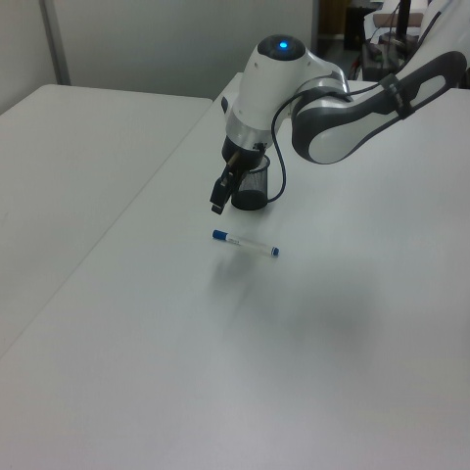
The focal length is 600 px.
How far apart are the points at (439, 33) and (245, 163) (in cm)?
35.9
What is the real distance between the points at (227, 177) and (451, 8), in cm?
43.2
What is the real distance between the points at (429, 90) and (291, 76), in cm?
19.5
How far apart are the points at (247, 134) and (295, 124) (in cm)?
9.5
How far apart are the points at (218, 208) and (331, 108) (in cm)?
31.9
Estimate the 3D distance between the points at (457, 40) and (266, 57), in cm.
26.0
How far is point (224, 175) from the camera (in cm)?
105.4
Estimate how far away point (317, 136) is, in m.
0.866
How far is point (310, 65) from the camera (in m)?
0.897
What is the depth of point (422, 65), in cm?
82.0
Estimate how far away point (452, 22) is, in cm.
81.1
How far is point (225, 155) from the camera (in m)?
1.036
